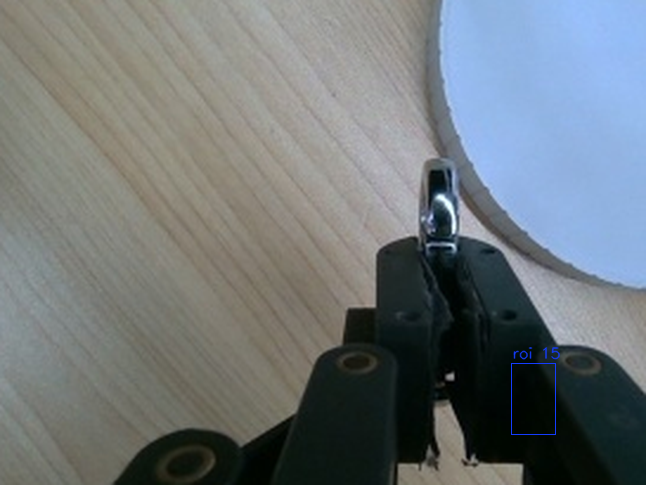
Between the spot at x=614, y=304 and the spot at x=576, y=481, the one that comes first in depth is the spot at x=576, y=481.
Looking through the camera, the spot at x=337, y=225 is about 0.181 m away.
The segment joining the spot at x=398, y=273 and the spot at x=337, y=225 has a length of 0.088 m.
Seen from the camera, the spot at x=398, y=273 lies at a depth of 0.094 m.
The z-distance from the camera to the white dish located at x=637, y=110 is 0.179 m.
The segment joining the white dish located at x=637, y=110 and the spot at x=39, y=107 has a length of 0.209 m.
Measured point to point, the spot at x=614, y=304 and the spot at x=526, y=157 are 0.068 m apart.
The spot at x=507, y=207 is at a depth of 0.171 m.
